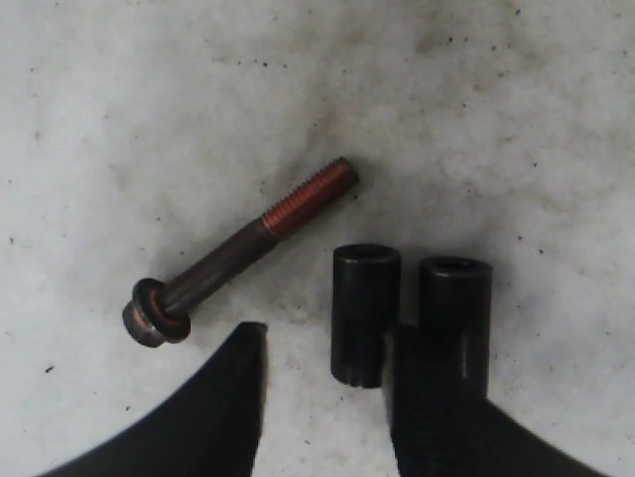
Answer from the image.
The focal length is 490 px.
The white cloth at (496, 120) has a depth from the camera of 12.5 centimeters.
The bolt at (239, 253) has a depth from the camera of 13.1 centimeters.
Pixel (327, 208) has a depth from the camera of 13.5 centimeters.
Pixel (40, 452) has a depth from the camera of 16.3 centimeters.
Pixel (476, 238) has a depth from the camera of 13.0 centimeters.
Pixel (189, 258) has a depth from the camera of 14.3 centimeters.
